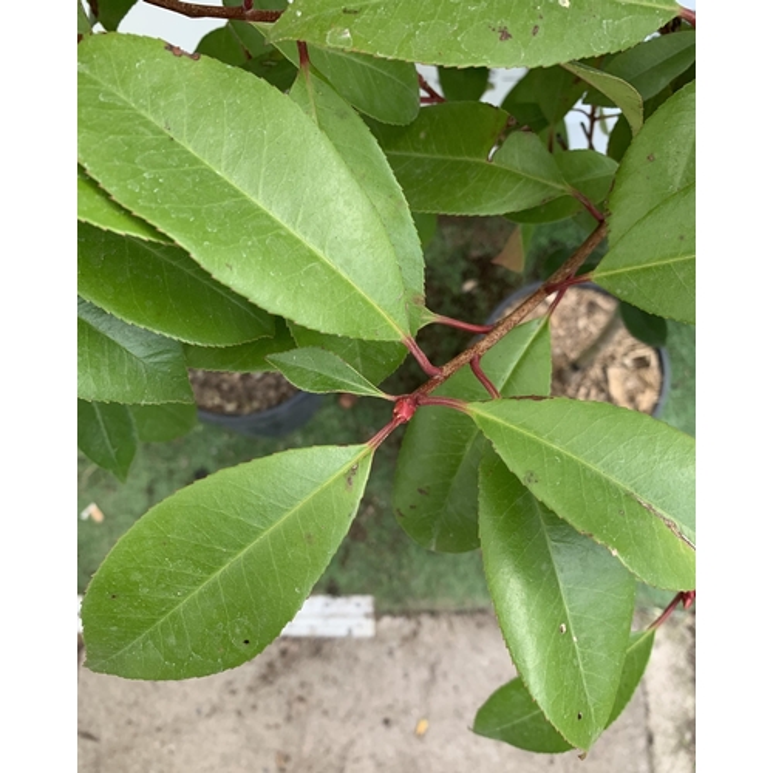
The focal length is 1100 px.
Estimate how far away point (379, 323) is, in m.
0.32
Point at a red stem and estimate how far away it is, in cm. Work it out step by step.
Pixel: (463, 325)
Endpoints: (435, 319), (492, 330)
Size in pixels = √((492 − 435)² + (330 − 319)²) = 58 px
Actual size ≈ 1.9 cm
Depth = focal length × actual size / size in pixels = 1100 × 1.9 / 58 = 36.0 cm
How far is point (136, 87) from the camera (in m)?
0.28
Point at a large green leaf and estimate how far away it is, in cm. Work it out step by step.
Pixel: (237, 186)
Endpoints: (79, 50), (407, 328)
Size in pixels = √((407 − 79)² + (328 − 50)²) = 430 px
Actual size ≈ 11.2 cm
Depth = focal length × actual size / size in pixels = 1100 × 11.2 / 430 = 28.7 cm
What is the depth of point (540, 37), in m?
0.29
